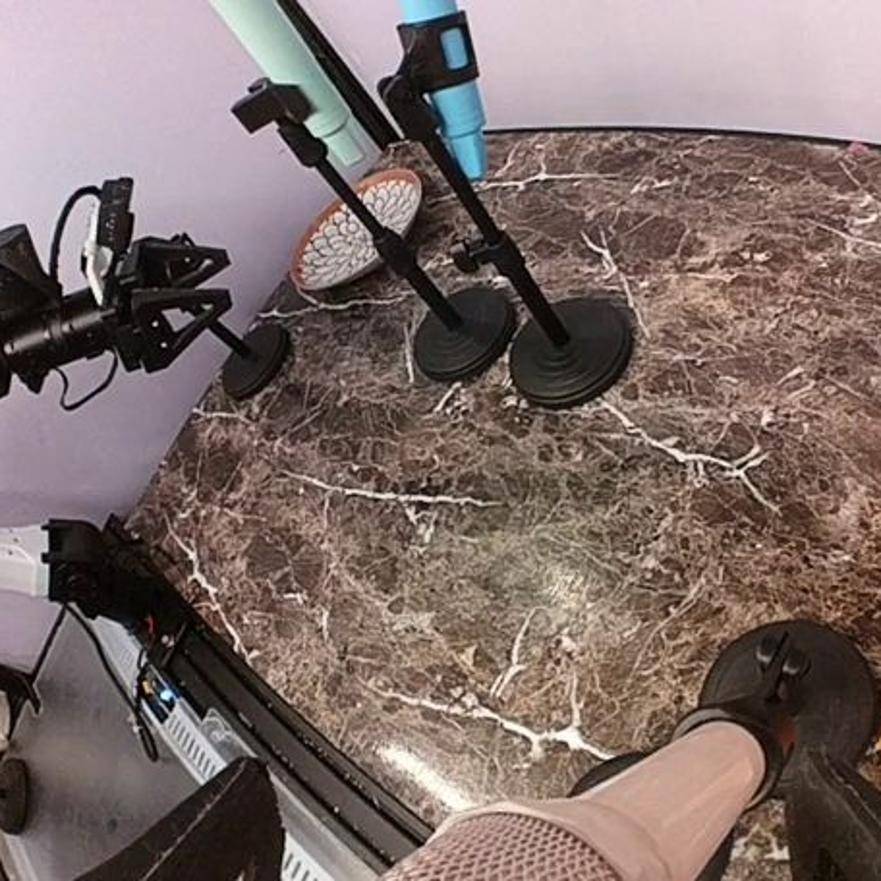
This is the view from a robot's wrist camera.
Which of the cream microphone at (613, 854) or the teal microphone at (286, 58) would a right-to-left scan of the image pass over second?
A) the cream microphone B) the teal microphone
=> B) the teal microphone
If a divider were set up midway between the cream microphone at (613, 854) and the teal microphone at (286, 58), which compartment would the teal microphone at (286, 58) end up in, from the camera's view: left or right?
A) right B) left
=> B) left
